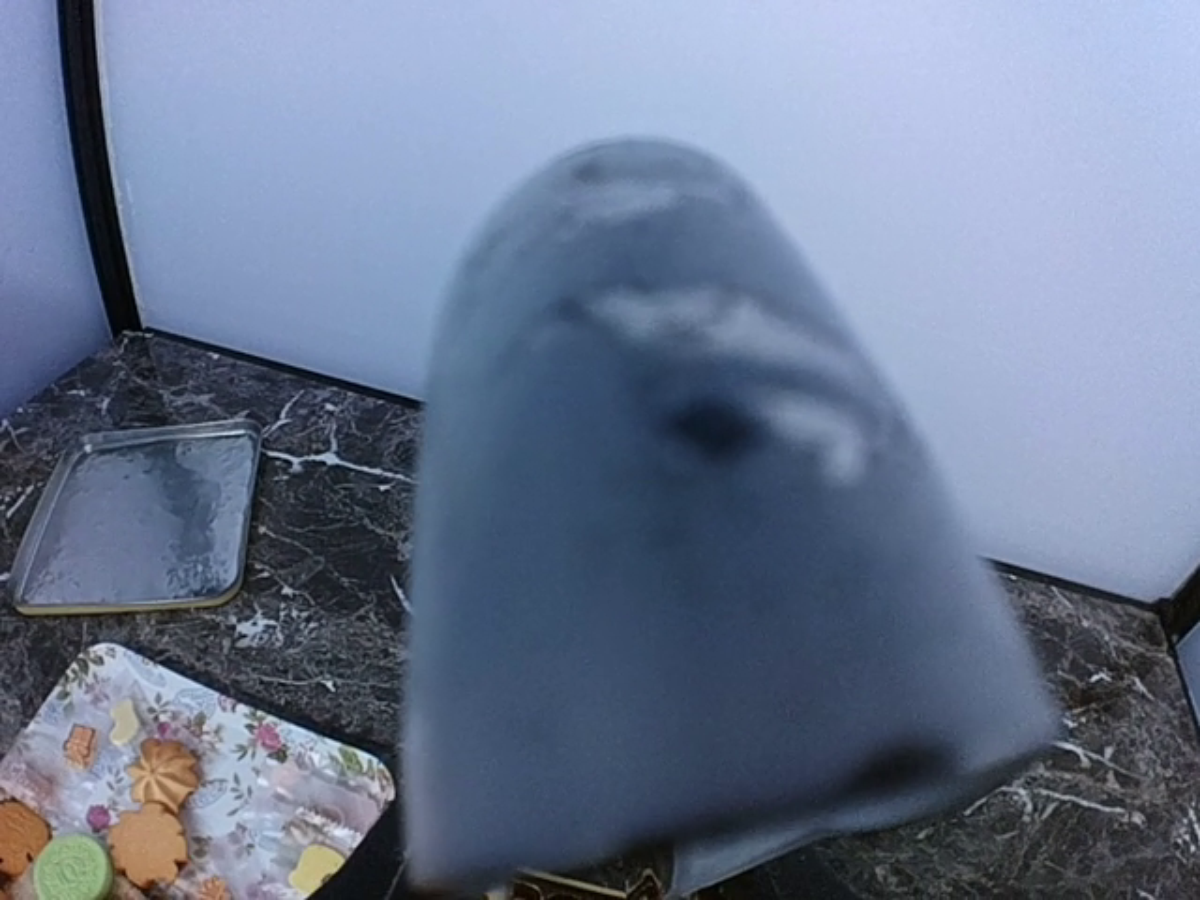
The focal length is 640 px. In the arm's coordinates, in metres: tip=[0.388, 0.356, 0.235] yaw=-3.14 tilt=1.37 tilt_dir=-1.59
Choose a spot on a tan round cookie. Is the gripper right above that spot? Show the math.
Tan round cookie: pixel (147, 842)
Where the gripper would land: below the picture
Error right in the picture ≈ -0.182 m
Error up in the picture ≈ 0.017 m
Picture right, in the arm's axes = (cos(yaw), sin(yaw)) = (cos(-3.14), sin(-3.14)) = (-1.000, -0.002)
Picture up, in the arm's axes = (-sin(yaw), cos(yaw)) = (0.002, -1.000)
Move = error right × picture right + error up × picture up = -0.182 × (-1.000, -0.002) + 0.017 × (0.002, -1.000) = (0.182, -0.017) m
Goal = tip + move = (0.388, 0.356) + (0.182, -0.017) = (0.570, 0.339) m
Distance to move = √(0.182² + (-0.017)²) = 0.183 m
Lined up (within 0.02 m)? 0.183 ≥ 0.02, so no
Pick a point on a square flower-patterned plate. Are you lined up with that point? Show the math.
Square flower-patterned plate: pixel (285, 792)
Where the gripper would land: below the picture
Error right in the picture ≈ -0.122 m
Error up in the picture ≈ 0.065 m
Picture right, in the arm's axes = (cos(yaw), sin(yaw)) = (cos(-3.14), sin(-3.14)) = (-1.000, -0.002)
Picture up, in the arm's axes = (-sin(yaw), cos(yaw)) = (0.002, -1.000)
Move = error right × picture right + error up × picture up = -0.122 × (-1.000, -0.002) + 0.065 × (0.002, -1.000) = (0.122, -0.065) m
Goal = tip + move = (0.388, 0.356) + (0.122, -0.065) = (0.510, 0.291) m
Distance to move = √(0.122² + (-0.065)²) = 0.138 m
Lined up (within 0.02 m)? 0.138 ≥ 0.02, so no
